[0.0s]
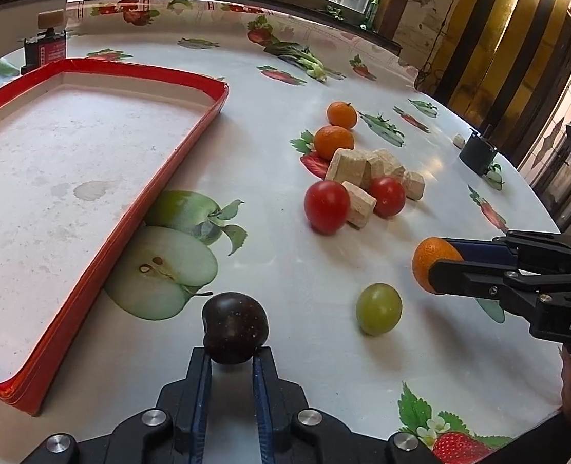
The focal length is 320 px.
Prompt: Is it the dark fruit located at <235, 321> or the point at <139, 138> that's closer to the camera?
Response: The dark fruit located at <235, 321>

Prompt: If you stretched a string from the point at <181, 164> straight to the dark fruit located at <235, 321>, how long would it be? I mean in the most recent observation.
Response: 5.6 inches

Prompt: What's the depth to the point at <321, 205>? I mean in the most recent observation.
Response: 7.6 inches

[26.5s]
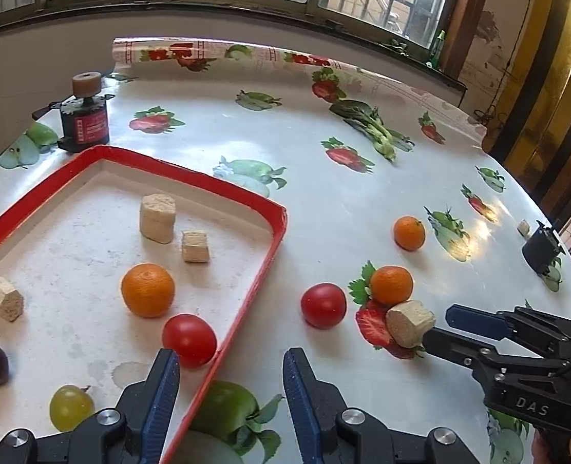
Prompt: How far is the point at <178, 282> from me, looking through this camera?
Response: 8.5 inches

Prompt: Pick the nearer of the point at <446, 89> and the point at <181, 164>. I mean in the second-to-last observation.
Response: The point at <181, 164>

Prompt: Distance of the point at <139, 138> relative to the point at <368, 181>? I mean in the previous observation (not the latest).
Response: 7.2 inches

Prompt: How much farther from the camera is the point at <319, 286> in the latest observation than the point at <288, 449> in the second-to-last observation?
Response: 6.1 inches

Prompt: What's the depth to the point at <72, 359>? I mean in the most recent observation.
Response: 5.9 inches

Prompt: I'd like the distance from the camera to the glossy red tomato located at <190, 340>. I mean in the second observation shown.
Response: 6.3 inches

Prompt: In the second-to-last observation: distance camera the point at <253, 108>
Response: 12.8 inches

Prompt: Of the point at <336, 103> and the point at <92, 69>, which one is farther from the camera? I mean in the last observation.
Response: The point at <92, 69>

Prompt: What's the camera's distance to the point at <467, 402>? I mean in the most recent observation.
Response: 8.2 inches

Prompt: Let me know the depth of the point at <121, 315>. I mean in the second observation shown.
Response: 7.2 inches

